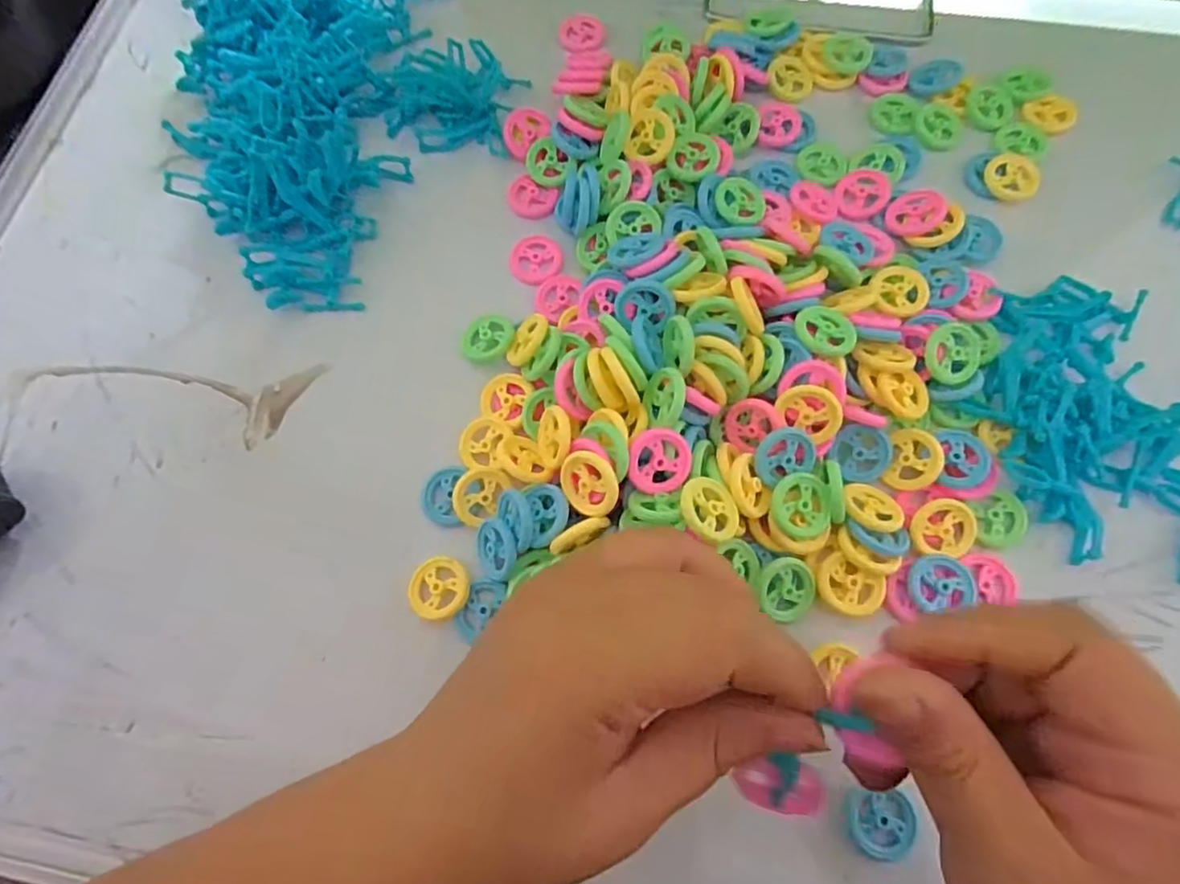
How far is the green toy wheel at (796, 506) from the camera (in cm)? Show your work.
Edge pixels: (800, 472), (800, 541)
True span ≈ 3.1 cm
Span in the image = 541 - 472 = 69 px
Focal length ≈ 600 px
Distance from the camera = focal length · true span / span in the image = 600 · 3.1 / 69 = 27.0 cm
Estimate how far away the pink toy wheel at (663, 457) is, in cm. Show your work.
Edge pixels: (660, 428), (660, 494)
True span ≈ 3.0 cm
Span in the image = 494 - 428 = 66 px
Distance from the camera = focal length · true span / span in the image = 600 · 3.0 / 66 = 27.3 cm
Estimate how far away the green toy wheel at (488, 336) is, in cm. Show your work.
Edge pixels: (461, 339), (512, 338)
True span ≈ 2.7 cm
Span in the image = √((512 - 461)² + (339 - 338)²) = 51 px
Distance from the camera = focal length · true span / span in the image = 600 · 2.7 / 51 = 31.8 cm
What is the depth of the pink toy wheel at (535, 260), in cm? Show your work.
Edge pixels: (508, 260), (563, 260)
True span ≈ 3.1 cm
Span in the image = 563 - 508 = 55 px
Distance from the camera = focal length · true span / span in the image = 600 · 3.1 / 55 = 33.8 cm
